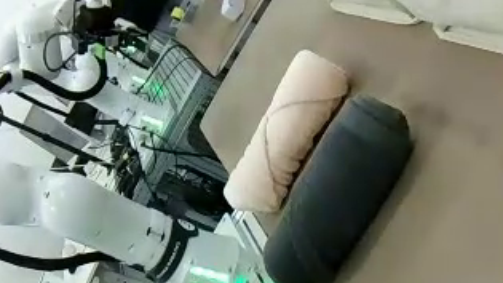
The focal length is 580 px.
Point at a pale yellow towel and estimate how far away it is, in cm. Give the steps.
Location: (310, 93)
Opposite edges: (244, 208), (328, 61)
Size in pixels = √((328 - 244)² + (208 - 61)²) = 169 px
Physical size ≈ 21.1 cm
Depth = focal length · physical size / size in pixels = 580 · 21.1 / 169 = 72.4 cm
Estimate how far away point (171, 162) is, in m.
2.068
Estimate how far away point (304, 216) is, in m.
0.558
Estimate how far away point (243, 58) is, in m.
1.139
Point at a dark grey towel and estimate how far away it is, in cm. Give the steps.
Location: (353, 170)
Opposite edges: (300, 174), (372, 218)
Size in pixels = √((372 - 300)² + (218 - 174)²) = 84 px
Physical size ≈ 8.3 cm
Depth = focal length · physical size / size in pixels = 580 · 8.3 / 84 = 57.3 cm
